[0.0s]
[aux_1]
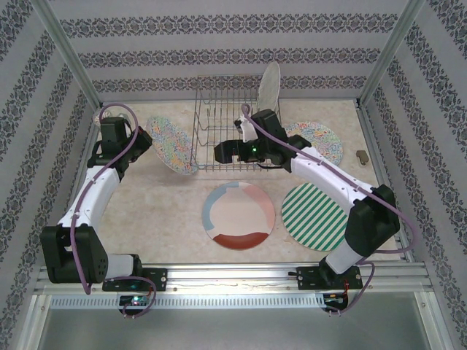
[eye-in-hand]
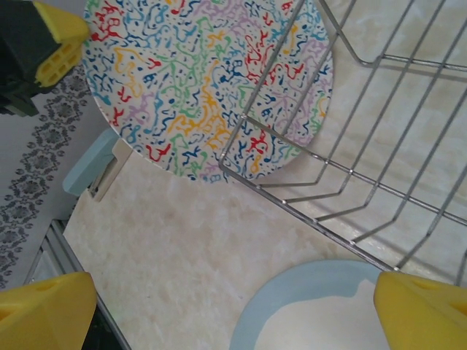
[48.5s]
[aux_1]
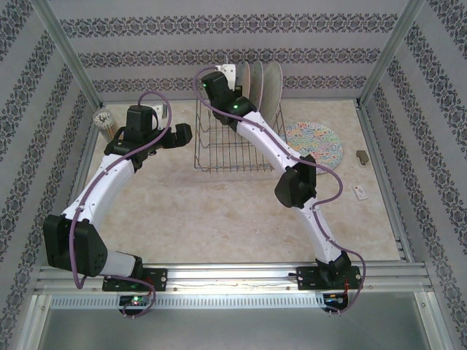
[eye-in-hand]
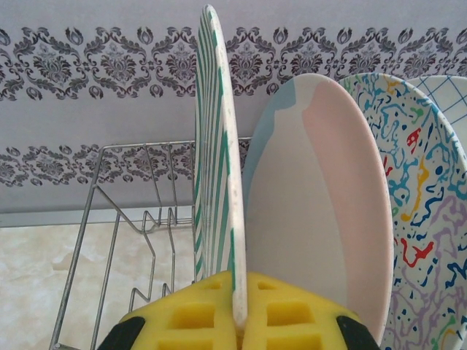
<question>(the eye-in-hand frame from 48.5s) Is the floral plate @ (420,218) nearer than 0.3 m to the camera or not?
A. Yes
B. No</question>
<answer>A</answer>
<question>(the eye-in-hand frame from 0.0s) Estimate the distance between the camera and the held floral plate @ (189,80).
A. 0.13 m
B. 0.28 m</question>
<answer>B</answer>
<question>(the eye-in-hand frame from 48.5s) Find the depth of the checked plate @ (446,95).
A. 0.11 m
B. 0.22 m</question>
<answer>B</answer>
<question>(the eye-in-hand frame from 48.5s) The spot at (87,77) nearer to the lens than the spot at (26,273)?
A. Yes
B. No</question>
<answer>A</answer>
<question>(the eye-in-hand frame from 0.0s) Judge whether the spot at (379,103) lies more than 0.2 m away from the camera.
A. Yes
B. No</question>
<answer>A</answer>
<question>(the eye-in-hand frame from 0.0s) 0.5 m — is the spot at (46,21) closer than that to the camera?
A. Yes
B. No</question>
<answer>A</answer>
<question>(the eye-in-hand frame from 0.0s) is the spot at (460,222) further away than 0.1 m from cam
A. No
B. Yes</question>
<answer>B</answer>
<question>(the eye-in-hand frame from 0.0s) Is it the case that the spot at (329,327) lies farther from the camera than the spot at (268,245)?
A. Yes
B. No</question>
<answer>B</answer>
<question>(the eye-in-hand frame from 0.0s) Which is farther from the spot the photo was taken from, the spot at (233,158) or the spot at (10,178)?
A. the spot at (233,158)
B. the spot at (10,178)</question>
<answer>B</answer>
